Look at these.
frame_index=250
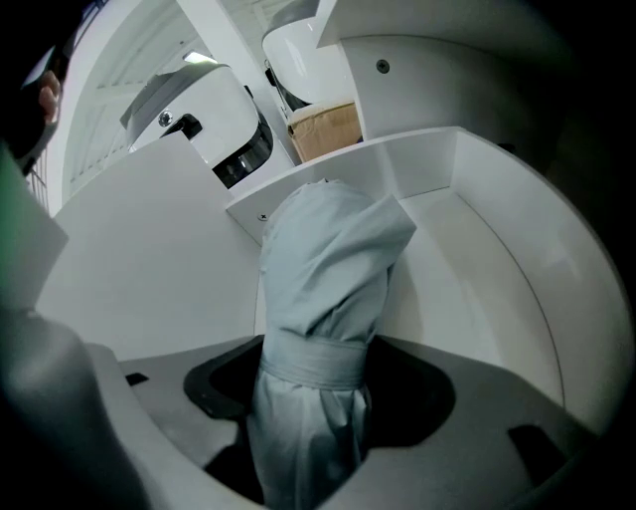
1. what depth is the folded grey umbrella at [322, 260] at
~6.4 centimetres
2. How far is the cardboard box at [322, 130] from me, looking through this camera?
~20.1 centimetres
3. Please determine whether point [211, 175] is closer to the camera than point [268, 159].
yes
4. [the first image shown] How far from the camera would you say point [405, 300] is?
~11.6 centimetres
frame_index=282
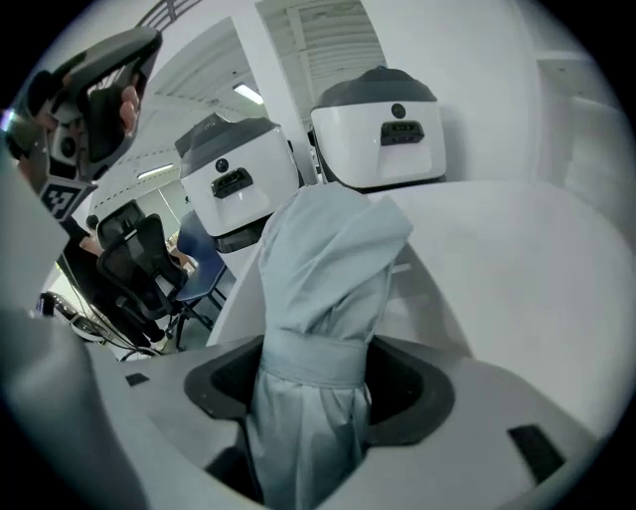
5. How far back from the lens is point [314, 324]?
~7.3 centimetres
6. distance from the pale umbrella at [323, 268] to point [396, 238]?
~4.6 centimetres
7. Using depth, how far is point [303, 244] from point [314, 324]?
~4.5 centimetres
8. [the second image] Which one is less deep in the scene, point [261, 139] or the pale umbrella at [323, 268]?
the pale umbrella at [323, 268]
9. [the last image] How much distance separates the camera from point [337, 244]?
~7.8 centimetres
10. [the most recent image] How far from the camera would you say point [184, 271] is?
~108.9 centimetres
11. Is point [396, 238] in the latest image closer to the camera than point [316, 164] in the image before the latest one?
yes
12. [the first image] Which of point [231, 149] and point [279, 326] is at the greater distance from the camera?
point [231, 149]
